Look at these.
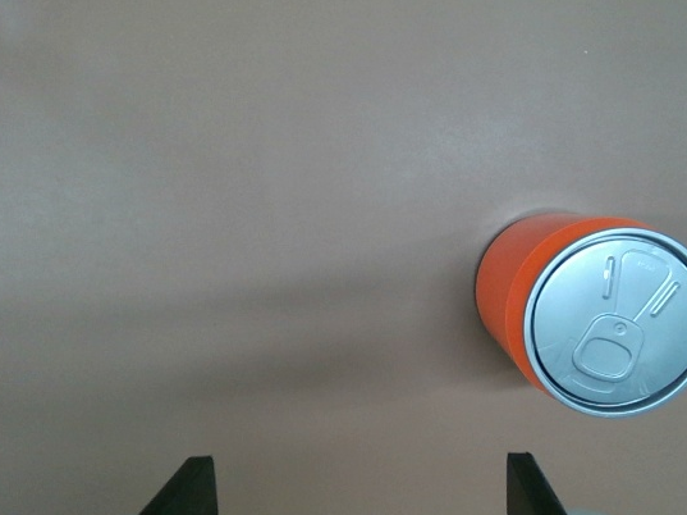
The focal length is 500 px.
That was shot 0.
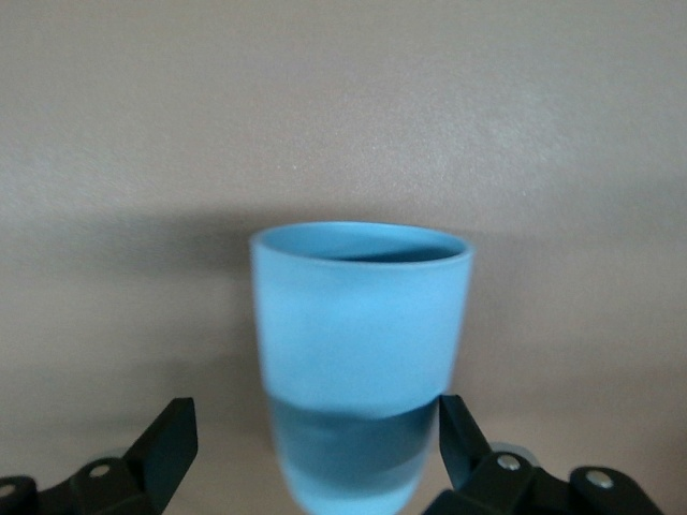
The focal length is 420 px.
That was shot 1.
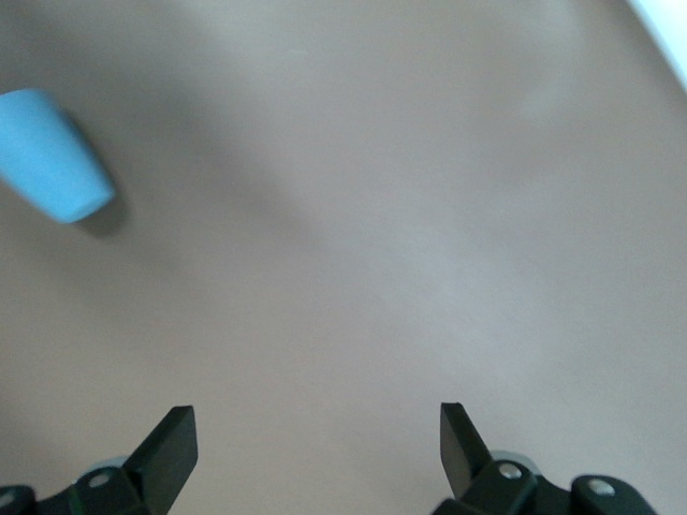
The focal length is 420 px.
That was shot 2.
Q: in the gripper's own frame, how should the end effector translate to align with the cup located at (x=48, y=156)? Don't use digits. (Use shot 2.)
Two hundred forty-four millimetres left, one hundred twenty-six millimetres up.
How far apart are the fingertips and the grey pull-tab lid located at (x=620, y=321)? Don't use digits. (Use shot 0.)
Three hundred twenty-six millimetres.
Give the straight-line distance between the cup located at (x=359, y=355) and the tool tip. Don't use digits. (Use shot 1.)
Fifty-one millimetres.
